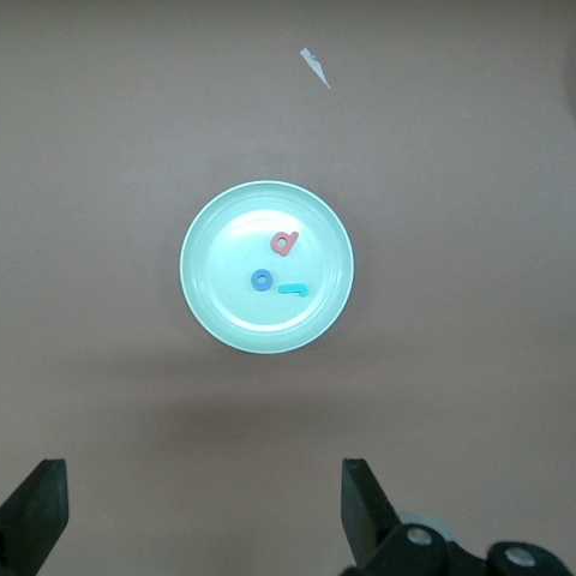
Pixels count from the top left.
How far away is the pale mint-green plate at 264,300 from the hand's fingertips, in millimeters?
396mm.
